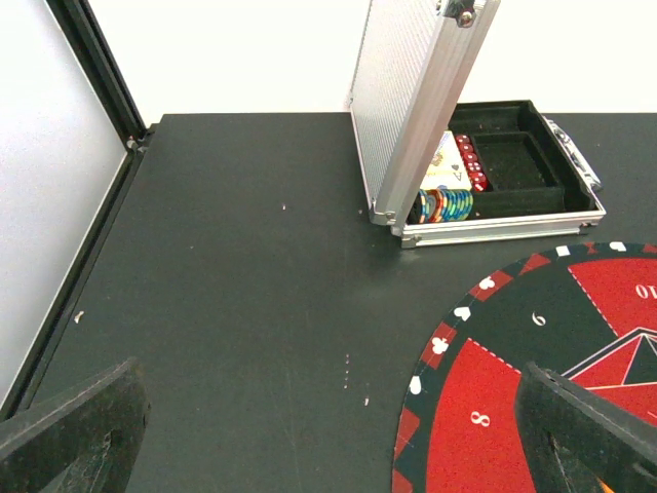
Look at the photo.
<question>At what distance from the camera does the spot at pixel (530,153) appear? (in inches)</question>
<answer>19.3 inches.</answer>
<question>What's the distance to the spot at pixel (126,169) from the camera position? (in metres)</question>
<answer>0.559 metres.</answer>
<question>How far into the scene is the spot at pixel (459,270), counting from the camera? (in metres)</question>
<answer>0.395 metres.</answer>
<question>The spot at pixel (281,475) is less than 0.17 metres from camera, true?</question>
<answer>No.</answer>
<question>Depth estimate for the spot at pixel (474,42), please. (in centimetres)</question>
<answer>24.6 centimetres.</answer>
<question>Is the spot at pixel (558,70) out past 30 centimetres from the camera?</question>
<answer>Yes.</answer>
